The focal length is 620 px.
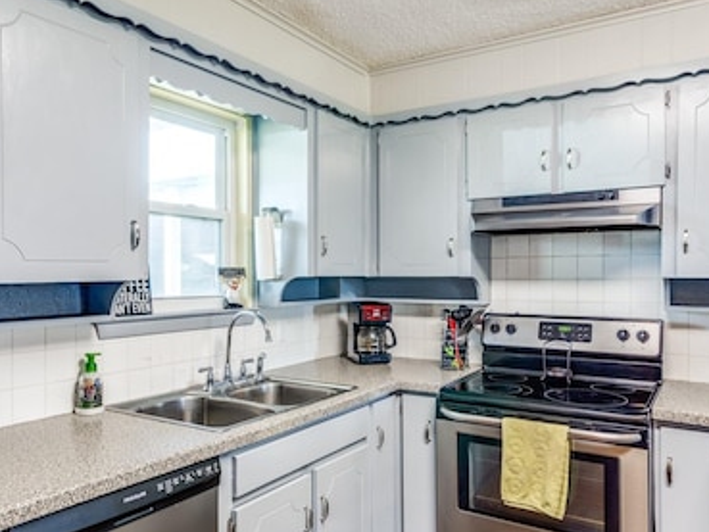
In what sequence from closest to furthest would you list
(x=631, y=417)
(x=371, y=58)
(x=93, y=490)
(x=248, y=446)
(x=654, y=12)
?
(x=93, y=490)
(x=248, y=446)
(x=631, y=417)
(x=654, y=12)
(x=371, y=58)

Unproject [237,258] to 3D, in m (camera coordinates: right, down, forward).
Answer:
(-0.53, -0.03, 2.73)

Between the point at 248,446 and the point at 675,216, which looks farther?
the point at 675,216

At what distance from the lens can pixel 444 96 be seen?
124 inches

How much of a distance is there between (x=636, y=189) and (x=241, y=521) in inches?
77.3

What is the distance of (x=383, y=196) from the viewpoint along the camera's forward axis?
124 inches

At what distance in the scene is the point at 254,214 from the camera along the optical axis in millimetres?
2778

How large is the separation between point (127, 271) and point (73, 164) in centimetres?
35

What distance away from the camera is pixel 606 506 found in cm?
225

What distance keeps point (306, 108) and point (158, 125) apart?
0.66 metres

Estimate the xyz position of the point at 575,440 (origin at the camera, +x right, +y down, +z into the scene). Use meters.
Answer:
(0.79, 0.63, 2.28)

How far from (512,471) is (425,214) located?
1240 millimetres

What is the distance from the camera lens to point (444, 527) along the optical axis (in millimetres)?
2551

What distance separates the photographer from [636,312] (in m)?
2.79

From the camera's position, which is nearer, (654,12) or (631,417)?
(631,417)

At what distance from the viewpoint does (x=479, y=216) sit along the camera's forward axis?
2.87m

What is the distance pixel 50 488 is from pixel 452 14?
2378 millimetres

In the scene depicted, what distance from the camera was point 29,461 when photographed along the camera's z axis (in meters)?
1.43

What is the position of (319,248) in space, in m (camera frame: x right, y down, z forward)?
(-0.16, -0.08, 2.76)

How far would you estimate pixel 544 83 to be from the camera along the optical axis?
2.92 meters

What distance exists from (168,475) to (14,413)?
0.58 metres

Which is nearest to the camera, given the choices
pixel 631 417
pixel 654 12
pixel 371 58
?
pixel 631 417

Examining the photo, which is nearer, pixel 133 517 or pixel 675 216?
pixel 133 517
